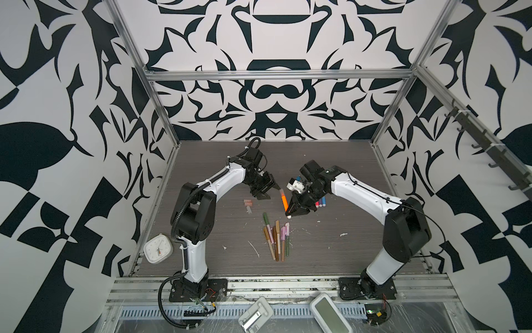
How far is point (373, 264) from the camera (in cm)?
62.4
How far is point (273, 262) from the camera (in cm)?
81.7
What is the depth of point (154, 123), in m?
1.075
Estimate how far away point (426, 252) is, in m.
0.880
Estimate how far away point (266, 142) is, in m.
1.266
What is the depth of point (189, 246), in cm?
54.6
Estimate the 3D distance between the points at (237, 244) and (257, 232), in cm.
9.6
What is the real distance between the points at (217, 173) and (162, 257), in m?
0.453
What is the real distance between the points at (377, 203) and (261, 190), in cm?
42.8
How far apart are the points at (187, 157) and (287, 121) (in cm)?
60.4
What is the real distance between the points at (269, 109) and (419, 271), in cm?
95.2
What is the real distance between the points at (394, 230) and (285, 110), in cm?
81.3
